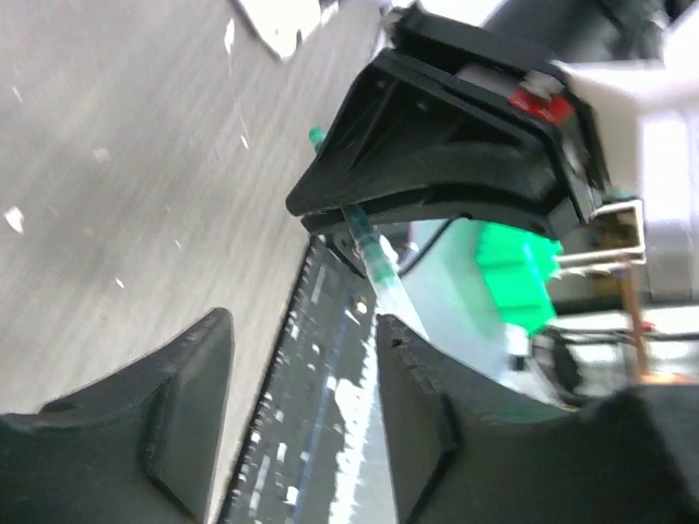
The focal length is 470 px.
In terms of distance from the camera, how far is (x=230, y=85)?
364mm

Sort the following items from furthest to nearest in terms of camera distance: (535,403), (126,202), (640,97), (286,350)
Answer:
1. (286,350)
2. (126,202)
3. (640,97)
4. (535,403)

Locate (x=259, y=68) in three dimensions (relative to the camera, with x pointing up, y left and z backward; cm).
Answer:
(16.5, 7.7, -39.7)

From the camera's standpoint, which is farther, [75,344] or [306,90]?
[306,90]

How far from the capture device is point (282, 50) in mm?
413

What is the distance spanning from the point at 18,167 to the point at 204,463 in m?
0.20

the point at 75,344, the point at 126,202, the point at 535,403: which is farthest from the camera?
the point at 126,202

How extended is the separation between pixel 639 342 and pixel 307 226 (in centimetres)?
292.9

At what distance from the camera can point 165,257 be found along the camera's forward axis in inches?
11.38

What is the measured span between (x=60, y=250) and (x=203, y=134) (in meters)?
0.14

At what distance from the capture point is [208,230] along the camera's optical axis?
0.32 m

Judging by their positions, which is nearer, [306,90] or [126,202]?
[126,202]

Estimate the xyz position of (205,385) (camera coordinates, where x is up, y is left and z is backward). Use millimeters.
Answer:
(-29, 34, -108)

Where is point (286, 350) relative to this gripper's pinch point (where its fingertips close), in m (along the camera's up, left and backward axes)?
(-0.051, 0.035, -0.220)

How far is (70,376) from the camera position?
23.0 centimetres

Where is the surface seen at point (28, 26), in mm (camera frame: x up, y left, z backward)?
(128, 173, -240)

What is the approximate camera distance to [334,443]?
15.40 inches

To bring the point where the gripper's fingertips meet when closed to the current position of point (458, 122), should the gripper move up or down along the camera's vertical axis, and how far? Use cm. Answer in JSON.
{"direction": "up", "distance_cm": 7.1}

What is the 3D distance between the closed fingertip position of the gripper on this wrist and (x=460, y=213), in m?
0.10

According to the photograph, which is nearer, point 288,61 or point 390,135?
point 390,135

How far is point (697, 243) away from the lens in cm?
12.1

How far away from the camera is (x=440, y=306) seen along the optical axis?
61.4 centimetres

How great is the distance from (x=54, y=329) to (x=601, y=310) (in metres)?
3.47

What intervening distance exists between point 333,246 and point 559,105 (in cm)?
29.5

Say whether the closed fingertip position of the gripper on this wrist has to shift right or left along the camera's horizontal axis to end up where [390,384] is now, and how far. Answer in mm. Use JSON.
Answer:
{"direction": "right", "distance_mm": 25}

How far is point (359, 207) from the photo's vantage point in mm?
217

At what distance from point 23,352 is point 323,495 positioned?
251 millimetres
